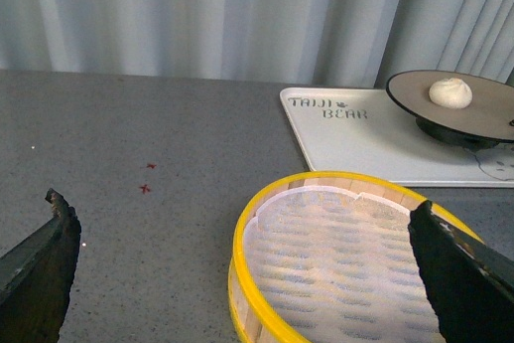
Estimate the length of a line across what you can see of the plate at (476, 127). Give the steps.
True size ≈ 18.3 cm
Edge pixels: (387, 92), (509, 121)
Apparent size = sqrt((509 - 387)^2 + (121 - 92)^2) = 125 px
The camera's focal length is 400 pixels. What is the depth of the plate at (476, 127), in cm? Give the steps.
Distance = focal length * true size / apparent size = 400 * 18.3 / 125 = 58.6 cm
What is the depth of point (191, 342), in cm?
31.6
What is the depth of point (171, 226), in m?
0.430
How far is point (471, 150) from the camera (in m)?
0.584
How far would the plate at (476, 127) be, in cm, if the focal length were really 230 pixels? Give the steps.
Distance = focal length * true size / apparent size = 230 * 18.3 / 125 = 33.7 cm
